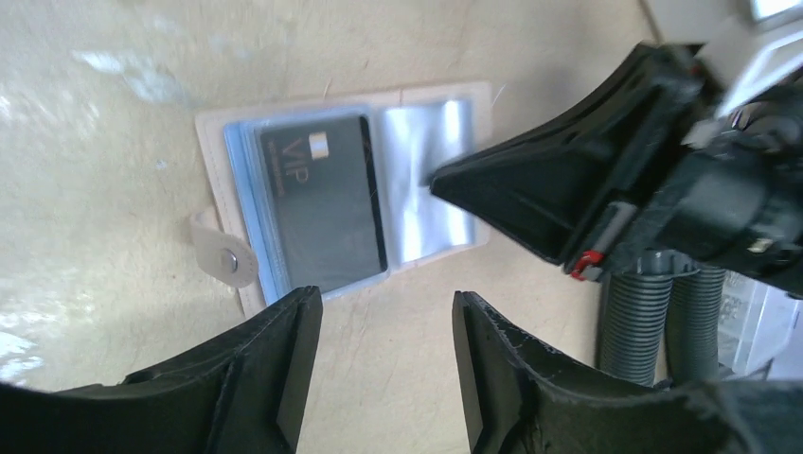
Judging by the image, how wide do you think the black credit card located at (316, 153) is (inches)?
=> 2.2 inches, roughly.
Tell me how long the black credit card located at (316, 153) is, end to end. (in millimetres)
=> It measures roughly 87 millimetres.
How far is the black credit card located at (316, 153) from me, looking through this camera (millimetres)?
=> About 198 millimetres from the camera.
